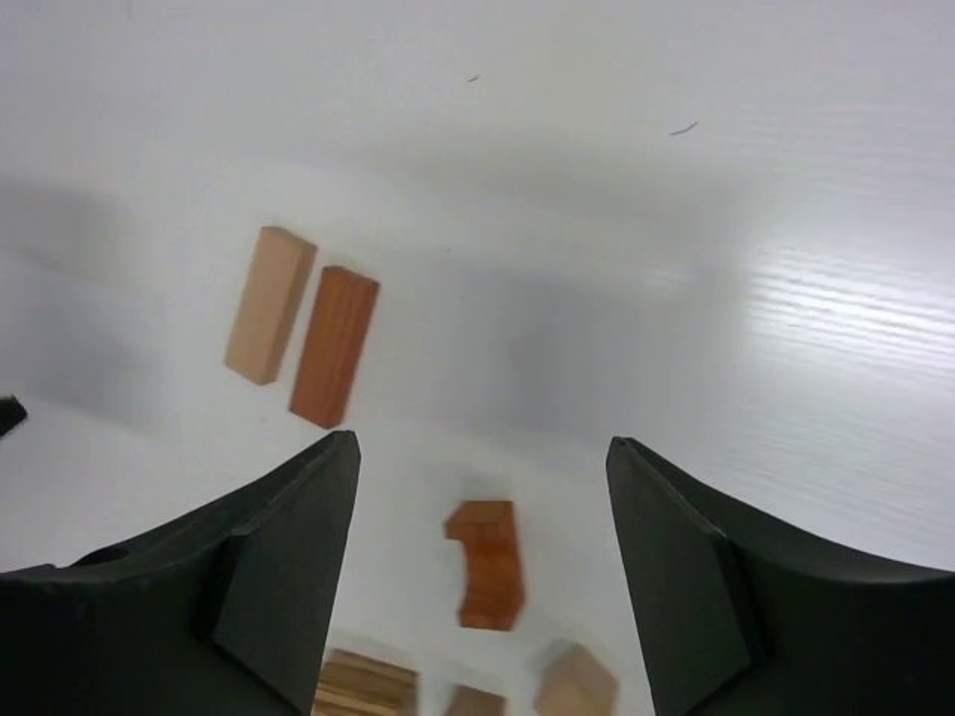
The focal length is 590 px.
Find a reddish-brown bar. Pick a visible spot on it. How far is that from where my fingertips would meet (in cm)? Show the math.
Where the fingertips would meet: pixel (477, 450), depth ≈ 14.9 cm
Reddish-brown bar: pixel (346, 297), depth ≈ 31.6 cm
Forward = object depth − fingertip depth = 31.6 − 14.9 = 16.7 cm
Right of the fingertips ≈ -7.3 cm
Down from the fingertips ≈ -5.8 cm
Straight-line distance = √(forward² + right² + down²) = √(16.7² + (-7.3)² + (-5.8)²) = 19.1 cm
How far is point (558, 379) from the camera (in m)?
0.30
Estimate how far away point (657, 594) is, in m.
0.10
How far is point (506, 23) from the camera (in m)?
0.28
